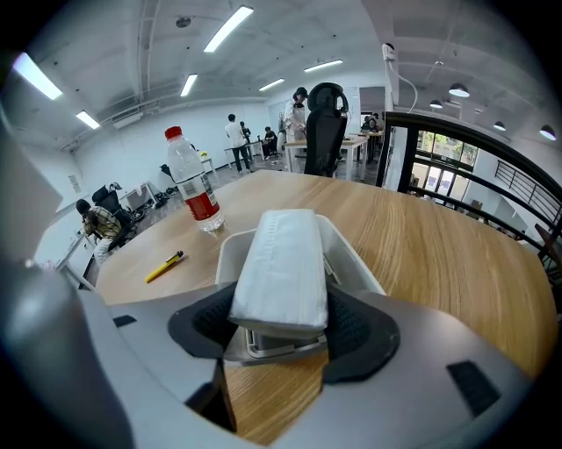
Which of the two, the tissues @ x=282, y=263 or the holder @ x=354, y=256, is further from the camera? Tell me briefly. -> It would be the holder.
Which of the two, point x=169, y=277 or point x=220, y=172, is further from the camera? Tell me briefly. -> It would be point x=220, y=172.
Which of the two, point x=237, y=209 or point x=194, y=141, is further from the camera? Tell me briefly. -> It would be point x=194, y=141.
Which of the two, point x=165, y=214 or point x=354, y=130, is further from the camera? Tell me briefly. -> It would be point x=354, y=130.
